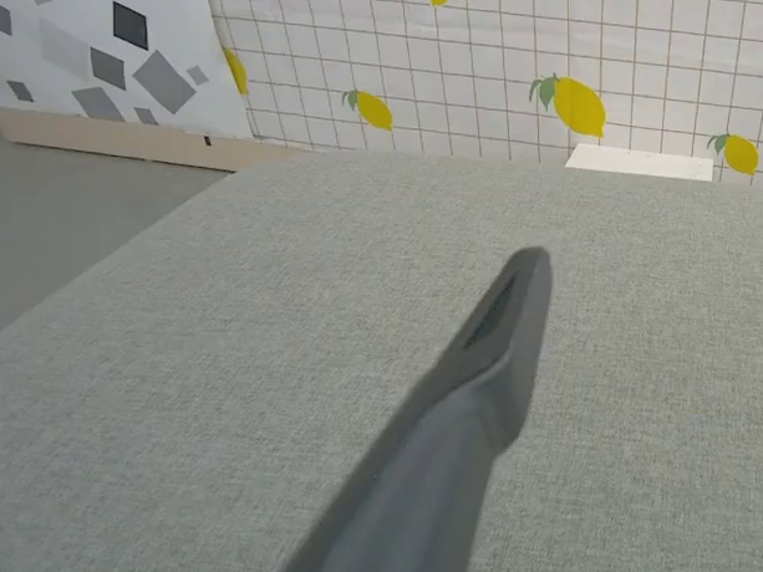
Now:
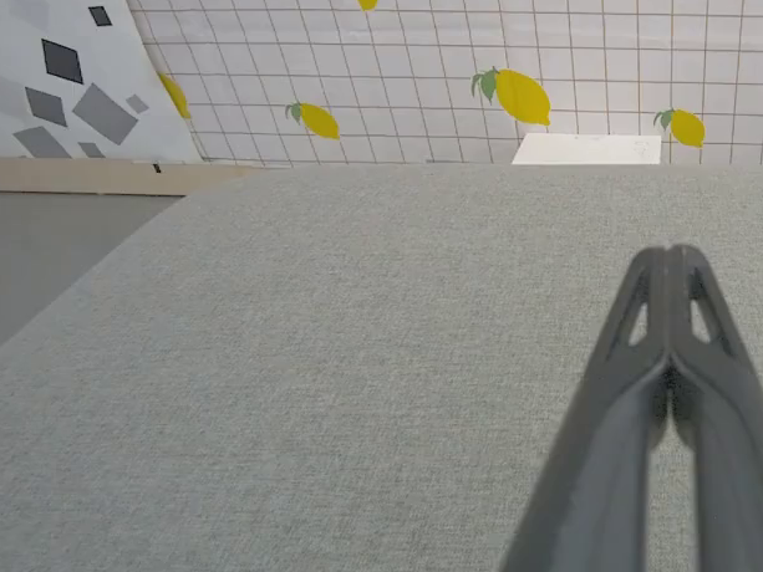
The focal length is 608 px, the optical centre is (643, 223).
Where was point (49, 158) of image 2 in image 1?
[103, 120]
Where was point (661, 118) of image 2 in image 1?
[715, 142]
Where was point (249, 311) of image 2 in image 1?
[317, 288]
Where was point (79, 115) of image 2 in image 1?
[138, 80]
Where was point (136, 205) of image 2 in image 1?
[184, 176]
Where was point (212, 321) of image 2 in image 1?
[277, 294]
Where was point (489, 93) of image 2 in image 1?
[546, 100]
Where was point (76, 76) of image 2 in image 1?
[142, 41]
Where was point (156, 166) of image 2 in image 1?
[207, 138]
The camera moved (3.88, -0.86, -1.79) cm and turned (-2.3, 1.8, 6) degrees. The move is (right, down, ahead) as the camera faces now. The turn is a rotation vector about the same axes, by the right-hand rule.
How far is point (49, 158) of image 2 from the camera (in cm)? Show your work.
In image 1: (103, 120)
Lens distortion: too large to triangulate
Estimated depth ≈ 105.9 cm
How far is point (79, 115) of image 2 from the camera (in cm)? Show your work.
In image 1: (138, 80)
Lens distortion: too large to triangulate
Estimated depth ≈ 99.8 cm
